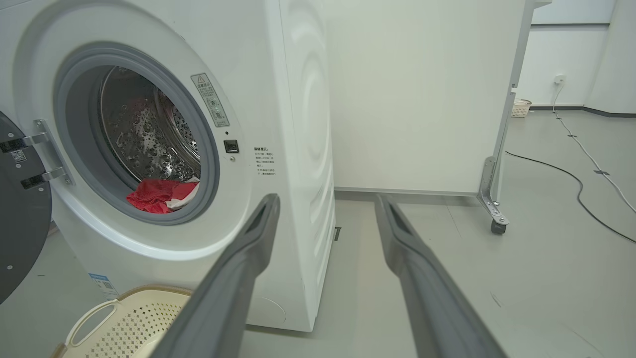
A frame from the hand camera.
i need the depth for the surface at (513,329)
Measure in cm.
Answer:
54.8 centimeters
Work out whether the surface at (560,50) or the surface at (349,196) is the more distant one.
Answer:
The surface at (560,50)
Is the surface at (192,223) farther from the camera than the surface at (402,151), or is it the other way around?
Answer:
The surface at (402,151)
